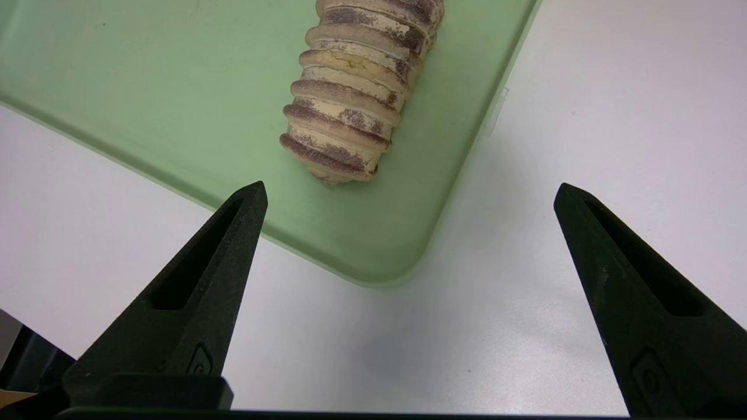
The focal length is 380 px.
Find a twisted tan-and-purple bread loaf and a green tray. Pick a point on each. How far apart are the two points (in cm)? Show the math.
Twisted tan-and-purple bread loaf: pixel (372, 38), depth ≈ 19.5 cm
Green tray: pixel (156, 79), depth ≈ 26.8 cm
Gap in the image plane ≈ 15.5 cm
Depth gap = 26.8 - 19.5 = 7.3 cm
Total distance = sqrt(gap in the image plane^2 + depth gap^2) = sqrt(15.5^2 + 7.3^2) = 17.1 cm
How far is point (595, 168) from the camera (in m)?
0.208
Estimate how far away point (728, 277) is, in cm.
19.2
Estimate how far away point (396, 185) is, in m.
0.228
